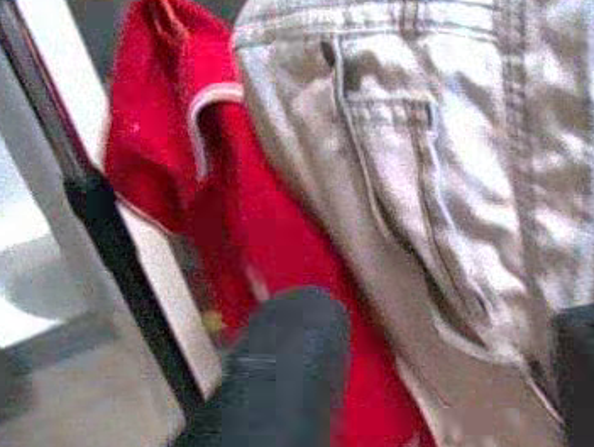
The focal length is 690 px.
- Euclidean the surface at 258,420–the surface at 43,87: 457 mm
- the surface at 43,87 depth (from camera): 483 mm
- distance camera to the surface at 139,268: 552 mm
- the surface at 258,420-the surface at 357,24 closer to camera: the surface at 258,420
- depth to the surface at 324,131: 348 mm
- depth of the surface at 205,202: 510 mm
- the surface at 12,58 depth from viewpoint: 470 mm
